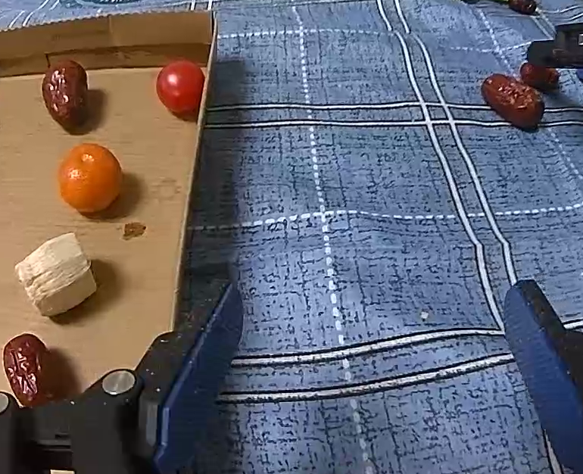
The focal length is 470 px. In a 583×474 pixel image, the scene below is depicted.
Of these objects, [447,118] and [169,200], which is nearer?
[169,200]

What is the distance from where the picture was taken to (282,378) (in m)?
0.176

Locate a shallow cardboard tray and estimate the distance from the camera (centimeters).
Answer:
(5,200), 21.8 centimeters

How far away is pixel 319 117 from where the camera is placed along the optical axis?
0.870 ft

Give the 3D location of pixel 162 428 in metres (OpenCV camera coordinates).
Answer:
(-0.025, 0.035, 0.079)

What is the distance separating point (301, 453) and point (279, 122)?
0.178 metres

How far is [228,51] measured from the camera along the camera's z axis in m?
0.301

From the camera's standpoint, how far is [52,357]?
0.565ft

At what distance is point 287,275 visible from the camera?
0.199 meters

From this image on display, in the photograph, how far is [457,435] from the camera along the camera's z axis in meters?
0.159

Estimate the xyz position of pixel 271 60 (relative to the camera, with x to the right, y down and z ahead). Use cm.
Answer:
(-1.6, -11.6, 29.5)

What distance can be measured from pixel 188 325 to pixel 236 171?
14.0 cm

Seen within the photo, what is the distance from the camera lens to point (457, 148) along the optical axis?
0.818 ft

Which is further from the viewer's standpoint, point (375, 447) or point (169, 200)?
point (169, 200)

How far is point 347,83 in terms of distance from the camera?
28.2 cm

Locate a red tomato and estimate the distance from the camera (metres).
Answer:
[180, 88], 0.245 metres

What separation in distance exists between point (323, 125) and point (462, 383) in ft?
0.524

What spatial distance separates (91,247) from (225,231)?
0.065 m
